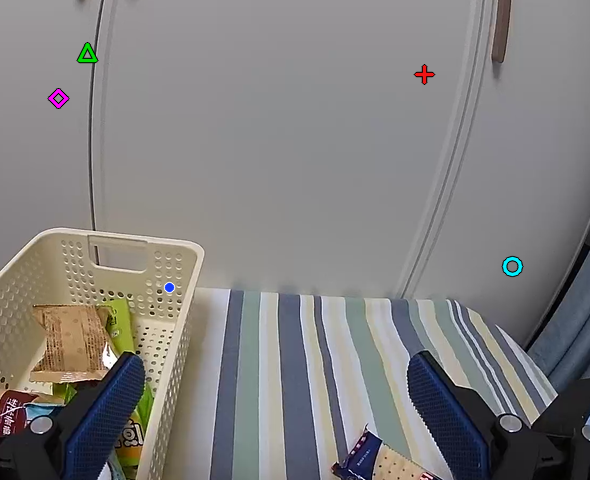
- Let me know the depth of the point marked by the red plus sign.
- 338 mm
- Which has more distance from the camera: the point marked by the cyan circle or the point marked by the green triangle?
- The point marked by the cyan circle
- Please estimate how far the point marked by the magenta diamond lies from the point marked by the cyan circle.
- 730 mm
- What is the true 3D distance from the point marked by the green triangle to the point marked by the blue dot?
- 285 mm
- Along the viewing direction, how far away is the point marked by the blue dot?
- 327 mm
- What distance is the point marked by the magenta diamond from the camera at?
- 283 mm
